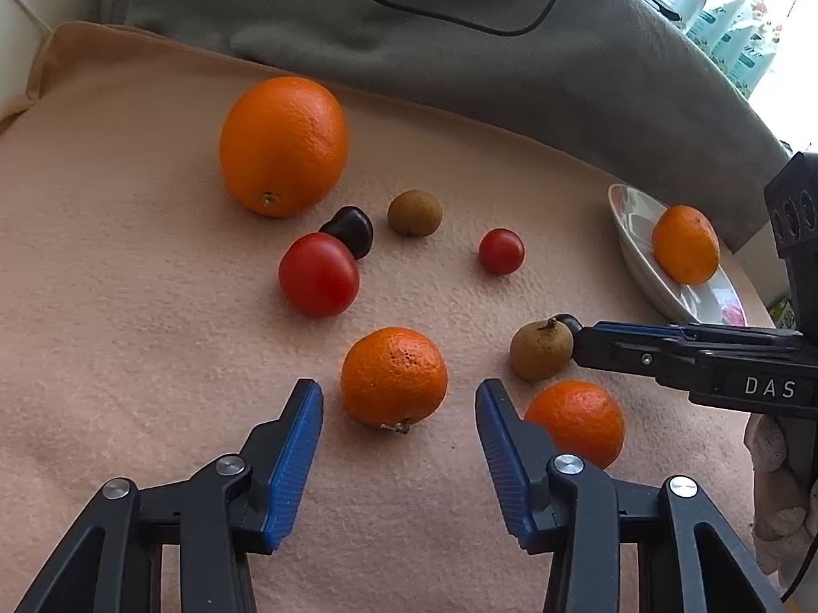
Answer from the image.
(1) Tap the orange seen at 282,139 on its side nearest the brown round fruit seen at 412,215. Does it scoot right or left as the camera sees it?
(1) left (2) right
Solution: (1)
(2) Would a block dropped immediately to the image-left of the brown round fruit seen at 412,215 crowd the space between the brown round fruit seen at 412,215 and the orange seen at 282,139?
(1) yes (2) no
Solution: (1)
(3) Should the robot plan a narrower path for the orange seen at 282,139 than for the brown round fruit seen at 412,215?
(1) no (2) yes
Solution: (1)
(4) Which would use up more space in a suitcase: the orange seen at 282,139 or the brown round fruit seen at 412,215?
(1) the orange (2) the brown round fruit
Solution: (1)
